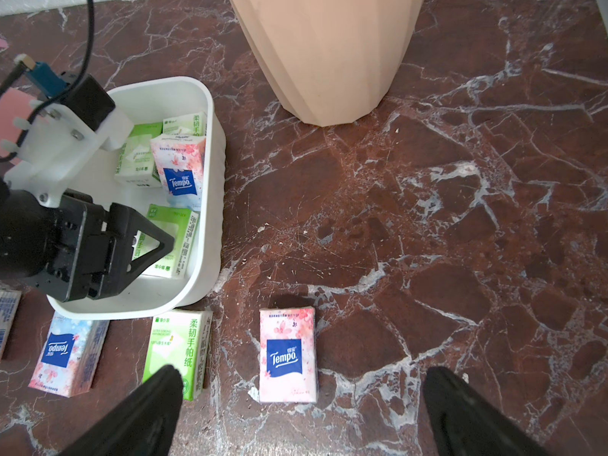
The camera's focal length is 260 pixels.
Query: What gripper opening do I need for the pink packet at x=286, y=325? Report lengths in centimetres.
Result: I'd say 5.1 cm.
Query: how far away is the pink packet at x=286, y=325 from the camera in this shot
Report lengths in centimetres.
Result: 24.0 cm from the camera.
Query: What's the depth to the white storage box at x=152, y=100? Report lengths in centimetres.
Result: I'd say 31.4 cm.
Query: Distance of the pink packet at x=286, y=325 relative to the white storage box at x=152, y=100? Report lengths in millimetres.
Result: The distance is about 295 mm.
